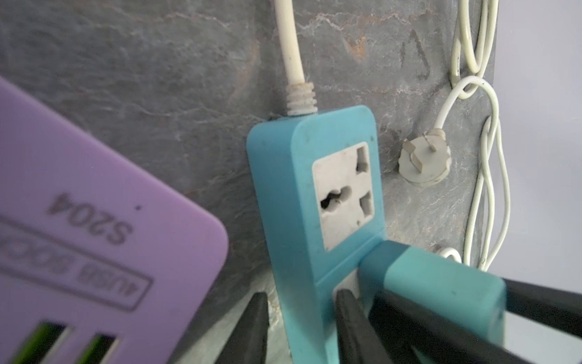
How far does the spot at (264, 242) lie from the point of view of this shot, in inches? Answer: 4.3 inches
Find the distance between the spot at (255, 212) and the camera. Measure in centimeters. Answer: 10.5 centimeters
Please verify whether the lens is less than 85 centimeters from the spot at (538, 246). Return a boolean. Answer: true
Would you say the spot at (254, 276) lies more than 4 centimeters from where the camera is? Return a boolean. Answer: true
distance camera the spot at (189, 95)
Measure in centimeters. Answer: 8.4 centimeters
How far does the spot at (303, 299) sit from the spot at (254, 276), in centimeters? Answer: 2.5 centimeters
